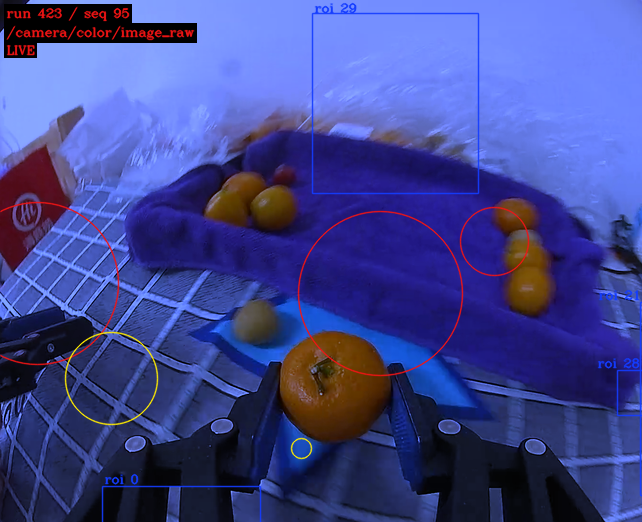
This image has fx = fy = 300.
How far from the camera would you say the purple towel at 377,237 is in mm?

219 mm

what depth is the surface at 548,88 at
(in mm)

279 mm

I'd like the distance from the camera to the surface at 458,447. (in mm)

59 mm

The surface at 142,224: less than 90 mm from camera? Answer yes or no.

No

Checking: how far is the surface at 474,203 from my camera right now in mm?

263 mm

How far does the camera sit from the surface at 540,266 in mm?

163 mm

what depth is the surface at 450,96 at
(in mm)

330 mm

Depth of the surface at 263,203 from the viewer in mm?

212 mm

